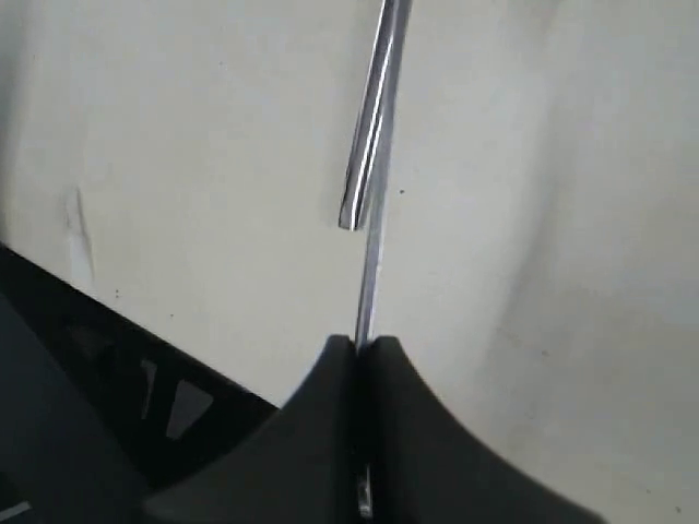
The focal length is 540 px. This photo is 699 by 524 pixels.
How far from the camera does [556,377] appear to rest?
0.20m

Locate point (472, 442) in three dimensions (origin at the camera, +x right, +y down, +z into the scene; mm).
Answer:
(17, 28, 75)

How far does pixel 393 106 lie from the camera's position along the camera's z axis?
0.721ft

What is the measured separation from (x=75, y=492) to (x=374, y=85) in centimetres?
34.7

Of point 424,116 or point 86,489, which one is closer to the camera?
point 424,116

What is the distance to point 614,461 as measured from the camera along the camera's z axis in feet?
0.62

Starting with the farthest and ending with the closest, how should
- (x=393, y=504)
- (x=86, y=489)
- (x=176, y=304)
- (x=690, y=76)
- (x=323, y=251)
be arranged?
(x=86, y=489) > (x=176, y=304) > (x=323, y=251) > (x=690, y=76) > (x=393, y=504)

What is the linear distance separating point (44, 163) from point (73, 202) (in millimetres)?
35

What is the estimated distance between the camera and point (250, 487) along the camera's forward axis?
6.0cm

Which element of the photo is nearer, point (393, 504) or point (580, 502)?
point (393, 504)

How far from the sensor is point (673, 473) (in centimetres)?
18.0

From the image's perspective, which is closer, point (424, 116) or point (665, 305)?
point (665, 305)

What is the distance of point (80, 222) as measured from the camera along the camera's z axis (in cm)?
31.2

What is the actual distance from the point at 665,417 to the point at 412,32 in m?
0.17

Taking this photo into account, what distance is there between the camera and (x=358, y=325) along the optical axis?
0.745 feet

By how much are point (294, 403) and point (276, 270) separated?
16.7 centimetres

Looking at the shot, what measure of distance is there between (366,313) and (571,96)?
0.12 metres

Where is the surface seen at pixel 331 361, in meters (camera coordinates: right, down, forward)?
(-0.003, 0.023, 0.101)

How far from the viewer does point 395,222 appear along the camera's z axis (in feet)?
0.73

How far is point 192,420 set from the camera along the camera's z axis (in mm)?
460

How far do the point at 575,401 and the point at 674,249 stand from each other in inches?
2.45

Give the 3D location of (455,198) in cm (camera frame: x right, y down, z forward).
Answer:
(4.2, -1.7, 21.0)

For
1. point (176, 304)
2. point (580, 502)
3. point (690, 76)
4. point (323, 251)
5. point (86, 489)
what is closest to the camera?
point (690, 76)
